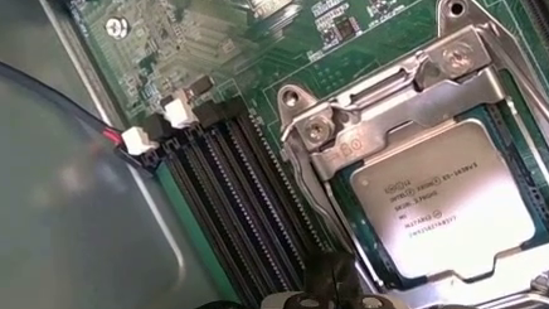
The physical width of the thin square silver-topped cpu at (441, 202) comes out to 4.1 cm.
